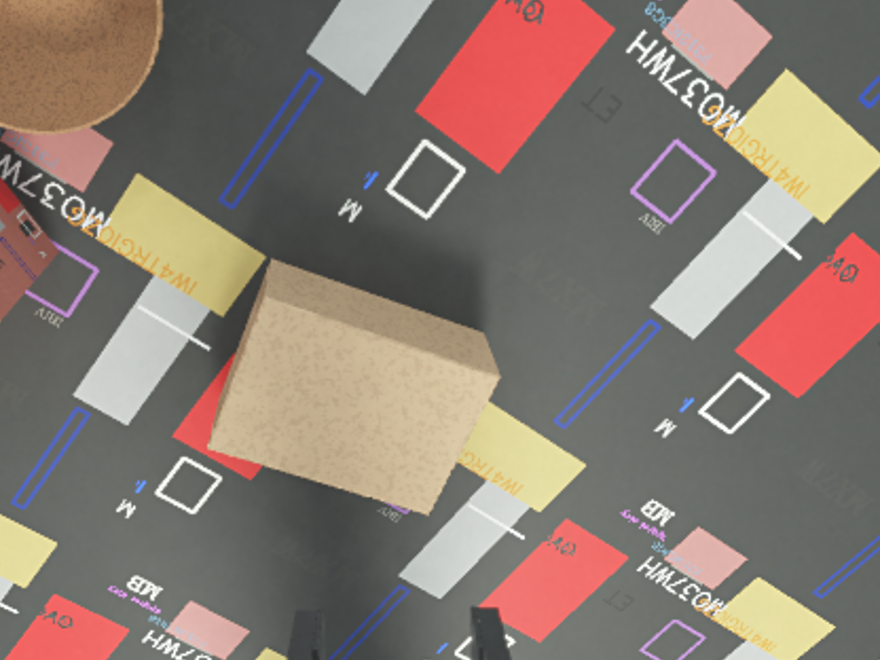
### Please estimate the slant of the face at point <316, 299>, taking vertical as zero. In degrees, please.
0

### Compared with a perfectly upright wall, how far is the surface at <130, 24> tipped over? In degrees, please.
46

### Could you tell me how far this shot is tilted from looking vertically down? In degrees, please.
27

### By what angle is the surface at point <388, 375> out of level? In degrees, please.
0

